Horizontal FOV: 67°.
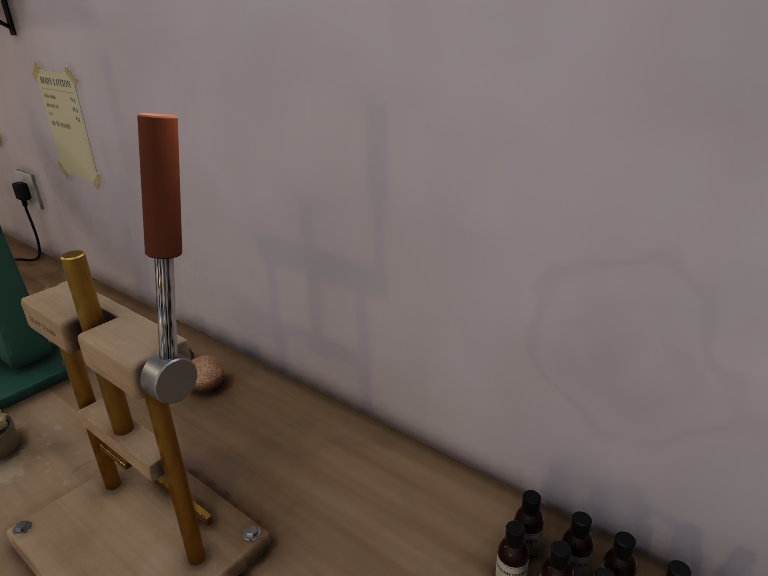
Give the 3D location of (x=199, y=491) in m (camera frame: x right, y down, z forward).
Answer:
(-0.219, 0.242, 0.690)

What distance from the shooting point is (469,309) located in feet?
2.145

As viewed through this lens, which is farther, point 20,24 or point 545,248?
point 20,24

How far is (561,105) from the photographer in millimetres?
504

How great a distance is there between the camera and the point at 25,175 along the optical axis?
1319 mm

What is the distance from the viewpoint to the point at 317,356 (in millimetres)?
874

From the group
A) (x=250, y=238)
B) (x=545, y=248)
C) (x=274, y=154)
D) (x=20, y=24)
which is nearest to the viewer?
(x=545, y=248)

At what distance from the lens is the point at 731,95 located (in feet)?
1.390

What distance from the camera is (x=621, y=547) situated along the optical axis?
0.544 meters

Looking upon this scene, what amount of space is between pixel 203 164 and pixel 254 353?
12.70 inches

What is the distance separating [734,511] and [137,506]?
62.9cm

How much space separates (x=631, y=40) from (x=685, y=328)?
9.67 inches

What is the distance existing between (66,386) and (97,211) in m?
0.400

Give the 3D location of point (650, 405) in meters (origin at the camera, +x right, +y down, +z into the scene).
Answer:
(0.256, 0.113, 0.556)

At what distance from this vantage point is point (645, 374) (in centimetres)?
54.8

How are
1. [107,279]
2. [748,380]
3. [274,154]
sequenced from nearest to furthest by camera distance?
[748,380], [274,154], [107,279]

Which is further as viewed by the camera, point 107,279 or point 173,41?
point 107,279

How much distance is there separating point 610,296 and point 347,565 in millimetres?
391

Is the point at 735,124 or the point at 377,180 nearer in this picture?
the point at 735,124

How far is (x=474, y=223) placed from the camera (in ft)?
1.991

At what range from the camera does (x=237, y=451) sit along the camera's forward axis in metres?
0.784

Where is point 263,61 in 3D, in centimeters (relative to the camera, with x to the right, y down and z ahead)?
(-14.9, -27.9, 71.5)

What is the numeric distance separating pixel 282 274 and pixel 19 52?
762mm
